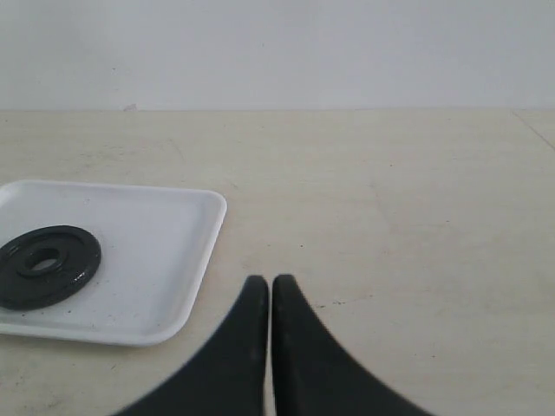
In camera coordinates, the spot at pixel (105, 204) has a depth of 46.1cm.
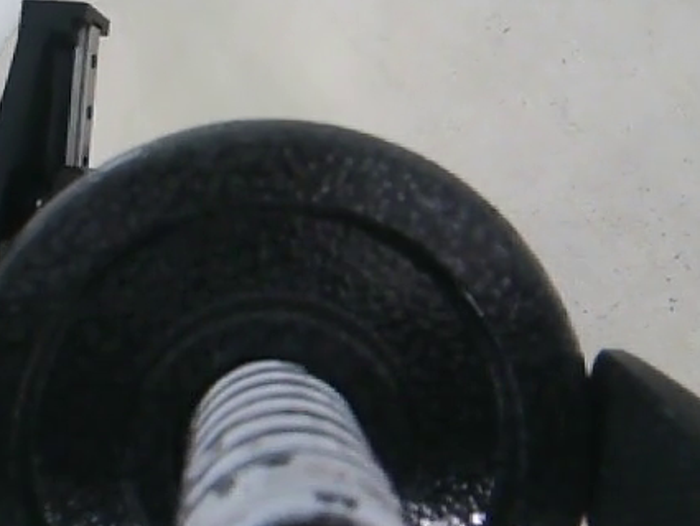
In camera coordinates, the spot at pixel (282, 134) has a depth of 10.0cm.
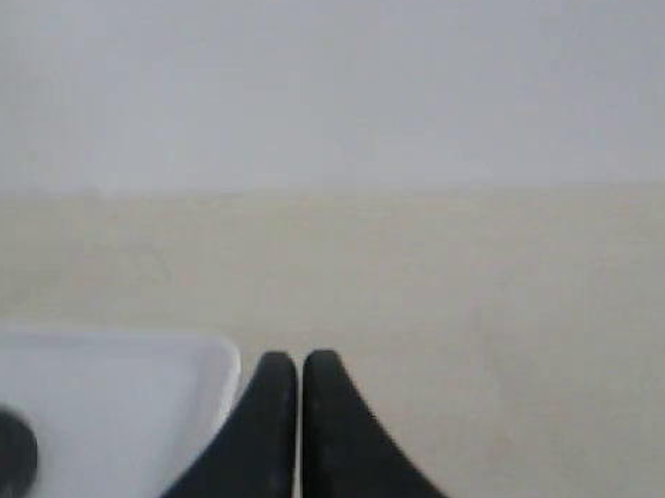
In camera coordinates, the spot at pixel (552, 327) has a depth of 51.0cm.
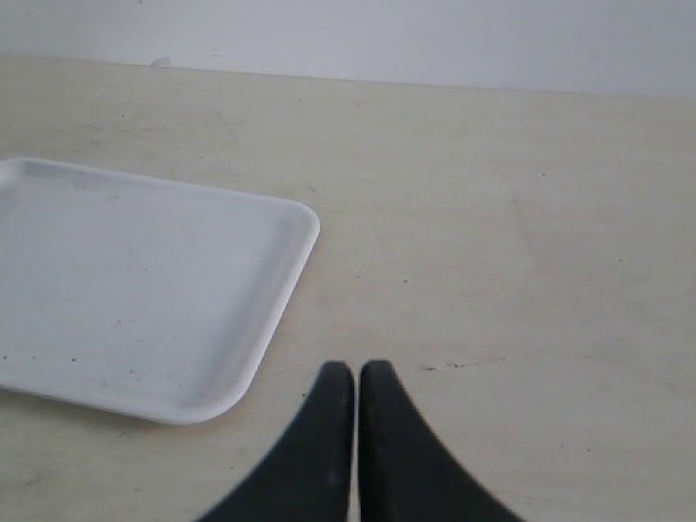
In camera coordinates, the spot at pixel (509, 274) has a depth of 40.9cm.
